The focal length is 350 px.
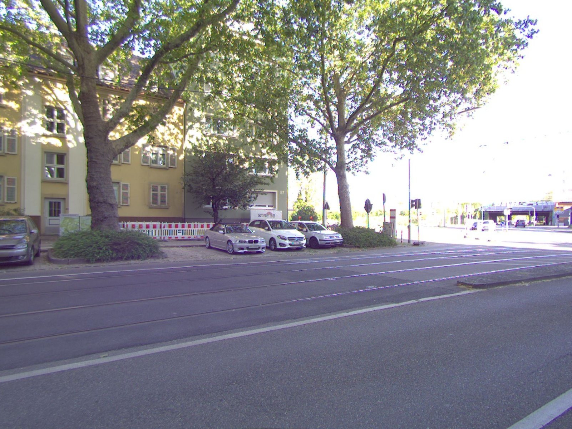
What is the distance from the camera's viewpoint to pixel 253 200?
31.4 meters

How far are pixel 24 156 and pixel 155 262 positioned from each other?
1700 cm

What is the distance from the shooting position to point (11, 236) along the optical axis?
1083 centimetres

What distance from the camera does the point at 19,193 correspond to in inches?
848

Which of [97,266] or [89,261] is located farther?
[89,261]

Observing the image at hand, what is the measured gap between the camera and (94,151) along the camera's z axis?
1366 centimetres

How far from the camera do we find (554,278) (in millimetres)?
8857

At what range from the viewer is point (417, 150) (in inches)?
936

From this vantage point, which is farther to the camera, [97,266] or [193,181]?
[193,181]

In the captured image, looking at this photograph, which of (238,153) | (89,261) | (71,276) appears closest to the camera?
(71,276)

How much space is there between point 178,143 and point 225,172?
5670mm

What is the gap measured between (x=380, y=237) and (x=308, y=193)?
48.1 metres

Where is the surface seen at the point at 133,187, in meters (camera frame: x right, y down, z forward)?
(-11.27, -1.92, 25.58)

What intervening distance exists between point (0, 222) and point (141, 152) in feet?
50.5

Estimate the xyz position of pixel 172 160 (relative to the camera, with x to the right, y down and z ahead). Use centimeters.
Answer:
(-888, -406, 2728)

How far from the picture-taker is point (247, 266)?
10107mm

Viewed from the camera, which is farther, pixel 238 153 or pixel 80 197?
pixel 238 153

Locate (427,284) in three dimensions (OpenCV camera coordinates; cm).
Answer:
(303, 146, 772)

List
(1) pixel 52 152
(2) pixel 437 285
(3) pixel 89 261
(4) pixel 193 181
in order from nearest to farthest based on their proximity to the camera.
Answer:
(2) pixel 437 285
(3) pixel 89 261
(1) pixel 52 152
(4) pixel 193 181

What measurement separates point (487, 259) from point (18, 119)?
1048 inches

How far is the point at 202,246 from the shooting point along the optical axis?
17.7m

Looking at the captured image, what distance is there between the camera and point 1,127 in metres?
21.1

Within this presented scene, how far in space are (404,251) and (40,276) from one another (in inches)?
518
